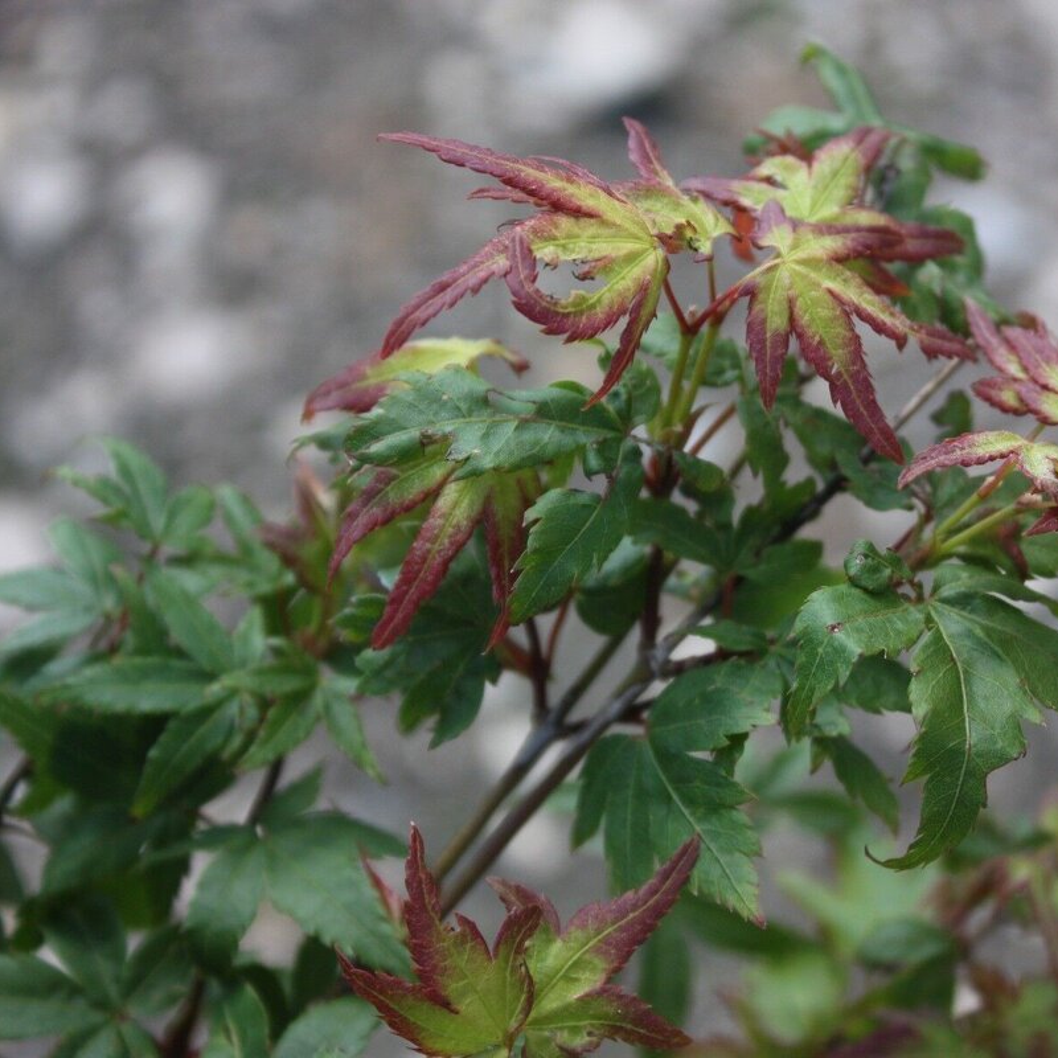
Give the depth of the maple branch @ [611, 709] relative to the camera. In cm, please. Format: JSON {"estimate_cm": 39.8}
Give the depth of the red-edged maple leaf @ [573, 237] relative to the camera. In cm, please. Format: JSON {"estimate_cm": 35.3}
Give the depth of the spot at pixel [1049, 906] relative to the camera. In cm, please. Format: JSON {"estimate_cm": 47.8}
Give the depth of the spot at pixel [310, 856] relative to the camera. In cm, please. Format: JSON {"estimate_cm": 40.9}
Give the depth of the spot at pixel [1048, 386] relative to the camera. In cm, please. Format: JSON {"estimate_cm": 37.6}
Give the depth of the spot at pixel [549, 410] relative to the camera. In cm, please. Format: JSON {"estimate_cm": 36.0}
